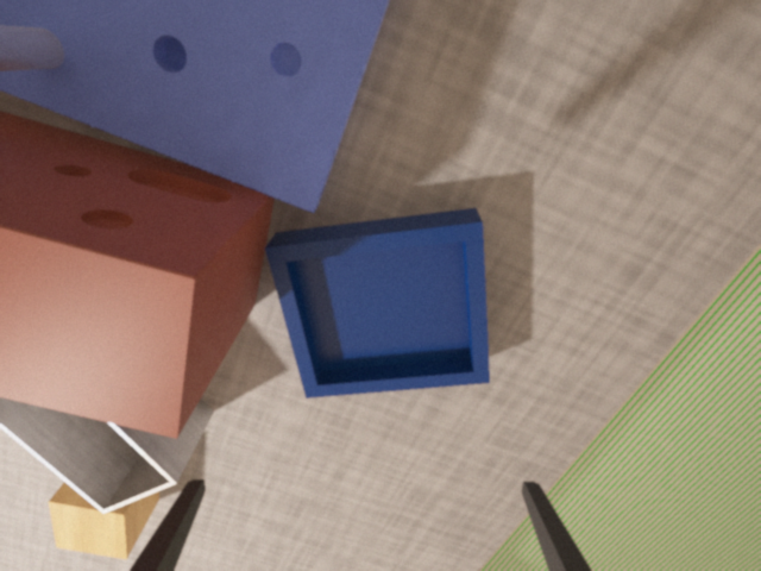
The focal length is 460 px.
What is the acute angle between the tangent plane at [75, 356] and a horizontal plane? about 0 deg
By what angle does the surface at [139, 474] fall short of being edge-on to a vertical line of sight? about 0 deg
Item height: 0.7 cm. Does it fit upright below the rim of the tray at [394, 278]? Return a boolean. true
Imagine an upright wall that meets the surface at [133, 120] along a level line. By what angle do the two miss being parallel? about 90 deg
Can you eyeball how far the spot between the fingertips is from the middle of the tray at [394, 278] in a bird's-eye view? about 1.0 cm
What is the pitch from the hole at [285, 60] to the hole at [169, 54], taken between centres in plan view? about 4.3 cm
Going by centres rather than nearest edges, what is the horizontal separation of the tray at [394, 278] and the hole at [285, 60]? about 11.3 cm
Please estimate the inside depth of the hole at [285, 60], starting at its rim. about 0.4 cm
